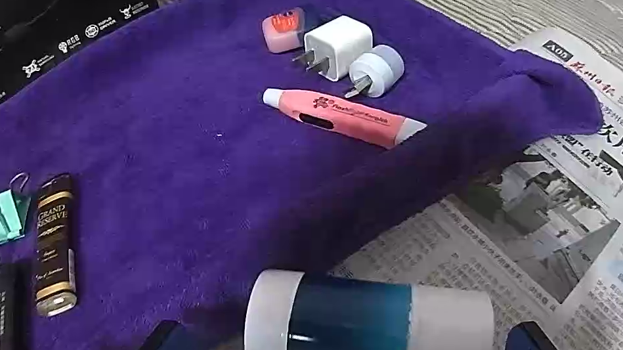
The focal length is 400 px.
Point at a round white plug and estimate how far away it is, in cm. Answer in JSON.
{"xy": [377, 70], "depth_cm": 19.4}
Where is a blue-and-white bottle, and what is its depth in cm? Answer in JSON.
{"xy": [367, 333], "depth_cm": 11.2}
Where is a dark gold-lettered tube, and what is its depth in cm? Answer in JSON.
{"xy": [55, 246], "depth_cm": 15.4}
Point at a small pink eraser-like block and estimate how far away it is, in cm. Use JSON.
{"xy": [283, 31], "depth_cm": 22.5}
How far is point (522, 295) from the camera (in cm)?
15.1
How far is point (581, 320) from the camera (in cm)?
14.1
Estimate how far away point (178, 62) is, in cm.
24.0
